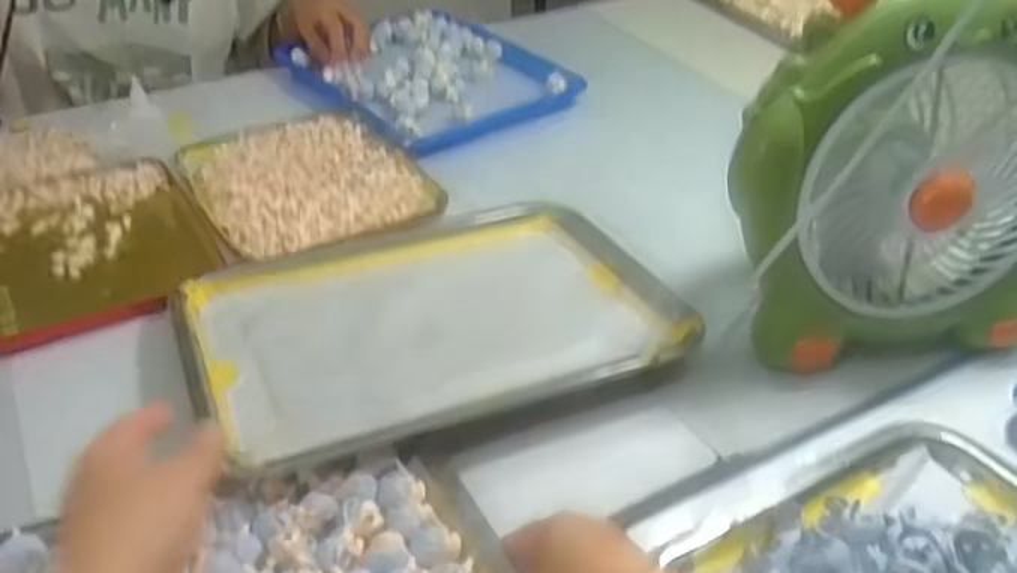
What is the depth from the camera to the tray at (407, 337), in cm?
69.6
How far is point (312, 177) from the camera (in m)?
0.886
